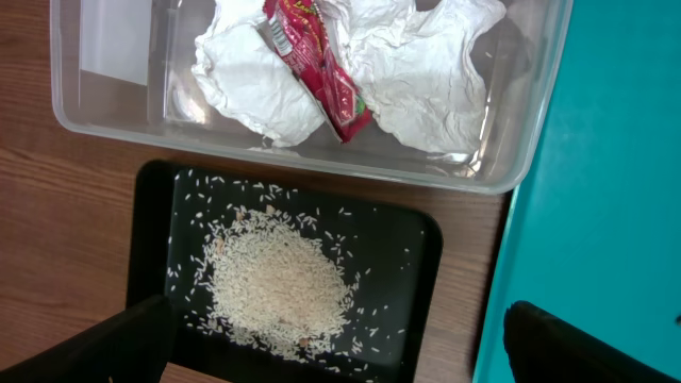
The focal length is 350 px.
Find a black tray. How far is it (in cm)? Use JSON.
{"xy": [391, 229], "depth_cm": 30.3}
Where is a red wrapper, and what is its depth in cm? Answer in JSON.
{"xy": [299, 32], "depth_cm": 26.9}
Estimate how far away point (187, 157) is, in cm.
33.8
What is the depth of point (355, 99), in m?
0.27
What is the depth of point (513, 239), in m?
0.28
